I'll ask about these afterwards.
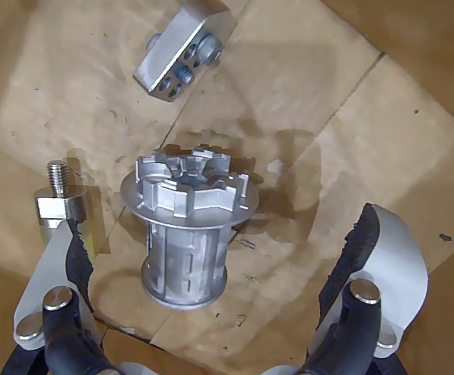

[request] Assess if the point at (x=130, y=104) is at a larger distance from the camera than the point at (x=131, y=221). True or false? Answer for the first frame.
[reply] False.
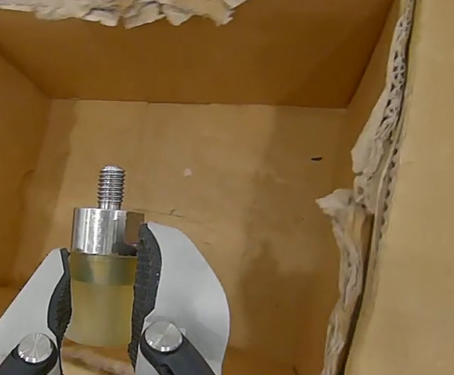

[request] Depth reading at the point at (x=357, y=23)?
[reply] Roughly 0.257 metres.
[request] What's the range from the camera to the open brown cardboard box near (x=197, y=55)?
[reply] Roughly 0.301 metres.
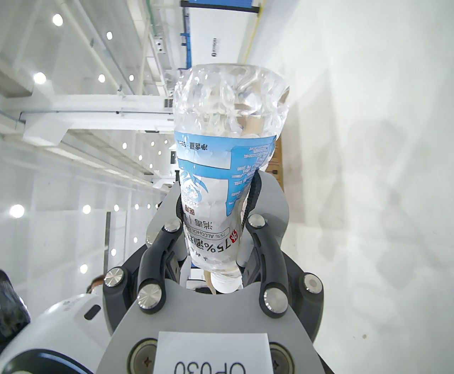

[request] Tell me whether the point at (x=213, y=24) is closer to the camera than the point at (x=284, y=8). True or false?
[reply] False.
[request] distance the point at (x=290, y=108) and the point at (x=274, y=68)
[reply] Roughly 0.676 metres.
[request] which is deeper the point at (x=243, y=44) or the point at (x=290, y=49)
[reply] The point at (x=243, y=44).
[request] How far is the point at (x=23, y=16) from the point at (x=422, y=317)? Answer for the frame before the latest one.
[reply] Roughly 0.310 metres.
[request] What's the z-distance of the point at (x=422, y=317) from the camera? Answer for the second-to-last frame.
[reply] Roughly 0.187 metres.
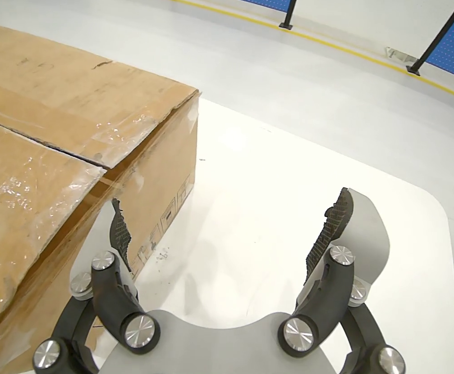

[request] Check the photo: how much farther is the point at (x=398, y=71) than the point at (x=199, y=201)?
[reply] Roughly 1.784 metres.
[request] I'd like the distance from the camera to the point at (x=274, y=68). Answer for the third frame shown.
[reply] Roughly 1.836 metres.
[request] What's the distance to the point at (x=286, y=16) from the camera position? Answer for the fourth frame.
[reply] Roughly 2.229 metres.
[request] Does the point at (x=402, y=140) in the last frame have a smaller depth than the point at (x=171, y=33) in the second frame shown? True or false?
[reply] False.
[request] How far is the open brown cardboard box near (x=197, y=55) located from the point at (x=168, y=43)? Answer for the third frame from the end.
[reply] Roughly 0.025 metres.
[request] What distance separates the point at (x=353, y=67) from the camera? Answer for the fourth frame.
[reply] Roughly 2.010 metres.
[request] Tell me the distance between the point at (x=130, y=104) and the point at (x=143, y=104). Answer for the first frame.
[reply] Roughly 0.024 metres.
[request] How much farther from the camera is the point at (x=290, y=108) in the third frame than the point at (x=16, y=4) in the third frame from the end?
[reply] 1.268 metres.
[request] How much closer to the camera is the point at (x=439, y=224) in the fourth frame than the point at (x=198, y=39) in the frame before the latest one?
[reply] 2.552 metres.
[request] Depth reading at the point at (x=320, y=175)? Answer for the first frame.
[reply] Roughly 0.555 metres.
